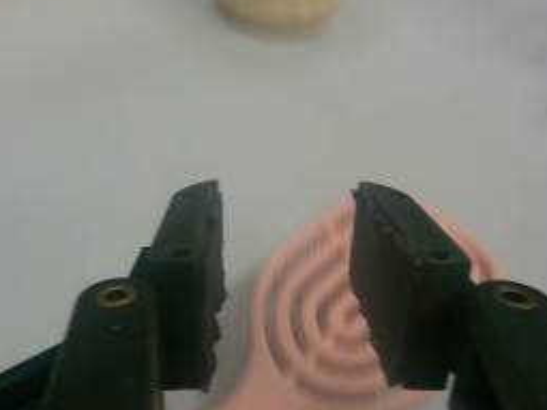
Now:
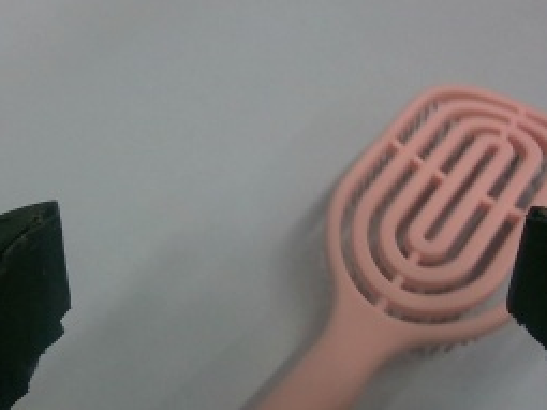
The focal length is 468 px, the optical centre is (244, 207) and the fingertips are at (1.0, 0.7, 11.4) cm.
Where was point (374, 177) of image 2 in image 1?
[301, 258]
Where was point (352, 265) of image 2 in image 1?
[272, 335]
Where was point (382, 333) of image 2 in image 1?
[289, 403]
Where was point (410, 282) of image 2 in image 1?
[323, 359]
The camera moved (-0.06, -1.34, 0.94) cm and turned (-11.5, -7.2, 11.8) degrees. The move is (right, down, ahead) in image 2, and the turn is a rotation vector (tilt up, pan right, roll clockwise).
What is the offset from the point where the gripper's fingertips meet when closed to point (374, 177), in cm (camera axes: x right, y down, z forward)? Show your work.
Same point in image 1: (301, 258)
Lens distortion: small
Without the rotation = (301, 258) rotated by (11.5, 7.2, -11.8) degrees = (362, 145)
Parallax in y = 145 - 177 = -32 px
Pixels from centre = 145 - 207 = -62 px
Depth = (focal length * move down - pixels from centre * move ahead) / parallax = (468 * (-1.34) - (-62) * 0.94) / (-32) = (-627.12 - (-58.28)) / (-32) = -568.84 / (-32) = 17.8 cm
Right of the camera = (x - centre x) * depth / focal length = (374 - 244) * 17.8 / 468 = 4.9 cm
Down from the camera = (y - centre y) * depth / focal length = (177 - 207) * 17.8 / 468 = -1.1 cm
Offset = (right, down, depth) - fingertips = (4.9, -1.1, 17.8) - (1.0, 0.7, 11.4) = (3.9, -1.8, 6.4) cm
Would the fingertips close on that exact spot? no
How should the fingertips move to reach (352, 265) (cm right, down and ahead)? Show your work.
Same point in image 1: (272, 335)
Lens distortion: small
Without the rotation = (272, 335) rotated by (11.5, 7.2, -11.8) degrees = (346, 226)
Parallax in y = 226 - 265 = -39 px
Pixels from centre = 226 - 207 = 19 px
Depth = (focal length * move down - pixels from centre * move ahead) / parallax = (468 * (-1.34) - 19 * 0.94) / (-39) = (-627.12 - 17.86) / (-39) = -644.98 / (-39) = 16.5 cm
Right of the camera = (x - centre x) * depth / focal length = (352 - 244) * 16.5 / 468 = 3.8 cm
Down from the camera = (y - centre y) * depth / focal length = (265 - 207) * 16.5 / 468 = 2.0 cm
Offset = (right, down, depth) - fingertips = (3.8, 2.0, 16.5) - (1.0, 0.7, 11.4) = (2.8, 1.3, 5.1) cm
Would the fingertips close on that exact spot? no
